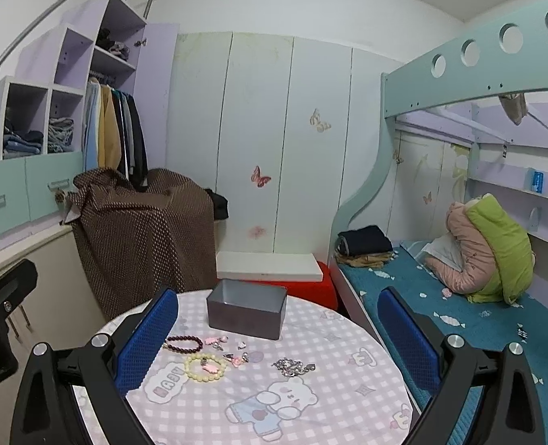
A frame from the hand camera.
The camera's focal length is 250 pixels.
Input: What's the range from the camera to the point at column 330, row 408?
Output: Close to 0.28 meters.
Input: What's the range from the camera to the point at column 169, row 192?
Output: Close to 1.02 meters.
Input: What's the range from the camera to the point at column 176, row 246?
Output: Close to 0.83 meters.
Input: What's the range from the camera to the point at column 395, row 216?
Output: Close to 1.60 meters.
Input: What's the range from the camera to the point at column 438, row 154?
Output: Close to 1.49 meters.
